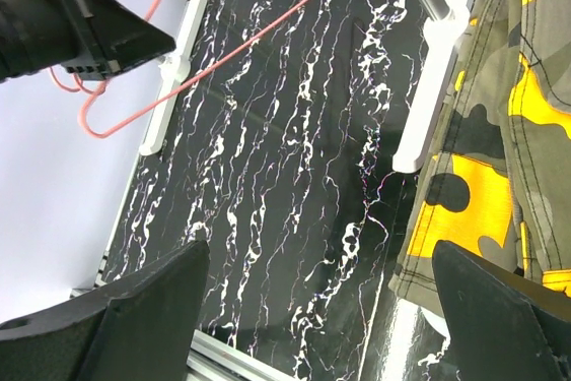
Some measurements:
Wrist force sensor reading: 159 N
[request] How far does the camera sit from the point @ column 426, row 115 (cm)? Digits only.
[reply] 46.0
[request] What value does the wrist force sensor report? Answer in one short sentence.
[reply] The wrist force sensor reports 159 N.
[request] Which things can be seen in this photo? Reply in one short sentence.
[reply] A patterned piece of fabric, a thin cord, white bar-like parts, a marbled surface and dark gripper parts are in view.
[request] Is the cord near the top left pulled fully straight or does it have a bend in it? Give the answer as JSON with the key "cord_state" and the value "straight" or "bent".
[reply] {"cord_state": "bent"}
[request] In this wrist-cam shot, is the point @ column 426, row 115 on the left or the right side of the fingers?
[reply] right
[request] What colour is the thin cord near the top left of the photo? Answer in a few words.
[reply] Pinkish red
